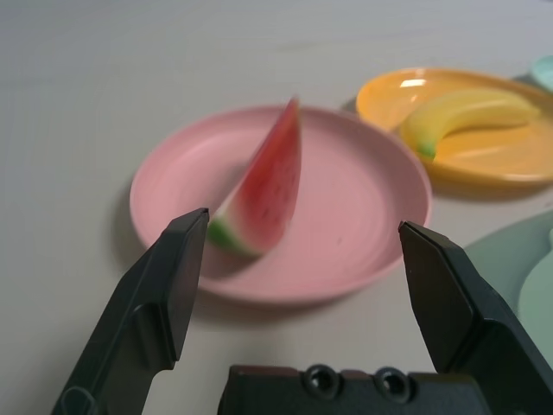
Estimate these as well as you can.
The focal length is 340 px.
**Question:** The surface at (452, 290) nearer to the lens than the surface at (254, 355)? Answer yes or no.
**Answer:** Yes.

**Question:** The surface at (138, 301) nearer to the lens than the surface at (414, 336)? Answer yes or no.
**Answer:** Yes.

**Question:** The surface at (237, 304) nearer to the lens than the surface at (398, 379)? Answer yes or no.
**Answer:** No.

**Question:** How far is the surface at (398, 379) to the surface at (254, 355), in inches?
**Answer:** 4.8 inches.

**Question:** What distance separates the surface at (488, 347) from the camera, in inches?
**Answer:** 3.1 inches.

